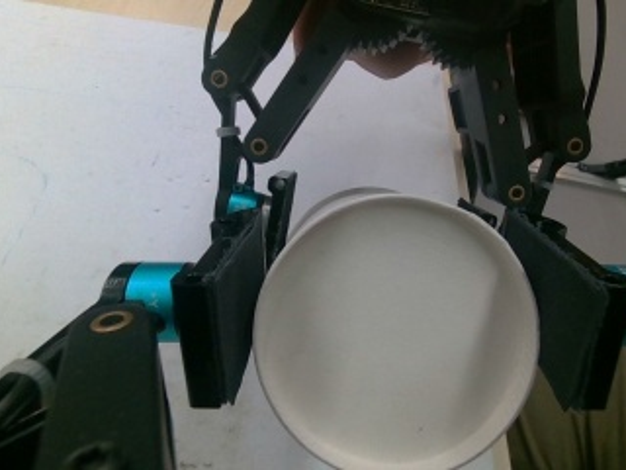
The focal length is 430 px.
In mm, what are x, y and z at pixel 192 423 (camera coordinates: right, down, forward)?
(-63, 100, 230)

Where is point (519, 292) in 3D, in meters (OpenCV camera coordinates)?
(0.042, 0.012, 0.083)

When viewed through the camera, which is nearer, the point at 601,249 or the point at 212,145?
the point at 212,145

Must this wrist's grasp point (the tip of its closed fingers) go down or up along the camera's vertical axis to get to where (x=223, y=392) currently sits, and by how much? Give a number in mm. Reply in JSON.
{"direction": "down", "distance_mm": 22}

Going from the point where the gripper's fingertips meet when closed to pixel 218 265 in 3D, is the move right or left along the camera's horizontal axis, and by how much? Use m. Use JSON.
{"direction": "left", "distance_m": 0.036}

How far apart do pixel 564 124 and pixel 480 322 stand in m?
0.078

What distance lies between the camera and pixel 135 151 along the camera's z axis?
1.090 ft

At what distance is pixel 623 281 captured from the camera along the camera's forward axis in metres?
0.069

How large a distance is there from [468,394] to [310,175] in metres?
0.263

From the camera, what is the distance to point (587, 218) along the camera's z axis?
1.092 m

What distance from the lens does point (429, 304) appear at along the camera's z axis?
0.086 meters

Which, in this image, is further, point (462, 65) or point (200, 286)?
point (462, 65)

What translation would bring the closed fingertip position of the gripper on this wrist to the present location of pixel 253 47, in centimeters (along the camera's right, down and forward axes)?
(-3.5, -6.1, 1.0)

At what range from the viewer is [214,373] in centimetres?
7.9

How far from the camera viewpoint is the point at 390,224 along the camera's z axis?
8.6 cm

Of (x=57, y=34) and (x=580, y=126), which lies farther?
(x=57, y=34)

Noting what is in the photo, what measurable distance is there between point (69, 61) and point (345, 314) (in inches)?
15.97

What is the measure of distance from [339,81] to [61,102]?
236 mm

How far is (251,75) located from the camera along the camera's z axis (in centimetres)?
12.7

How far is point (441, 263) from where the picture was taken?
0.085m

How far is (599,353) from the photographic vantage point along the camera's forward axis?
0.070 m

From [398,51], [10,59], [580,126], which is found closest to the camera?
[580,126]

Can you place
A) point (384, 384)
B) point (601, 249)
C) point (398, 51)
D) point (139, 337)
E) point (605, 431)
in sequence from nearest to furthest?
point (139, 337) → point (384, 384) → point (398, 51) → point (605, 431) → point (601, 249)

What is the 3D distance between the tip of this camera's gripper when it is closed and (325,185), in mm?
222

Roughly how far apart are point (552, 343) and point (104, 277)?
262 mm

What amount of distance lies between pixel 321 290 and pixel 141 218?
0.801 ft

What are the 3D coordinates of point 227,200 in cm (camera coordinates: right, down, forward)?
(-2.8, -1.1, 14.3)
